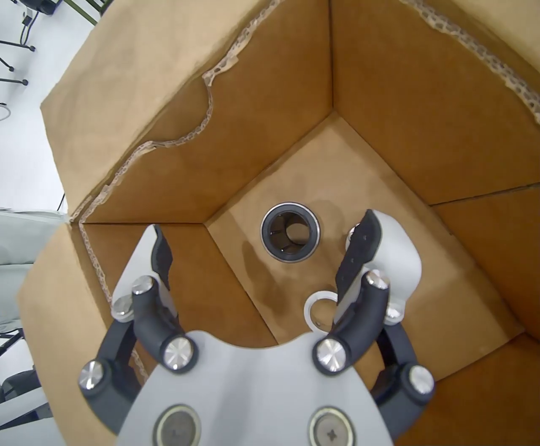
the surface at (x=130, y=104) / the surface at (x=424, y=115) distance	18.4 cm
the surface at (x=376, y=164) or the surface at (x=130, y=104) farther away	the surface at (x=376, y=164)
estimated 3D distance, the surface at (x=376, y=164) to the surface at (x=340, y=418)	22.1 cm
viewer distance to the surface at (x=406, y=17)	8.1 cm
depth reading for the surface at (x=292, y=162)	24.2 cm
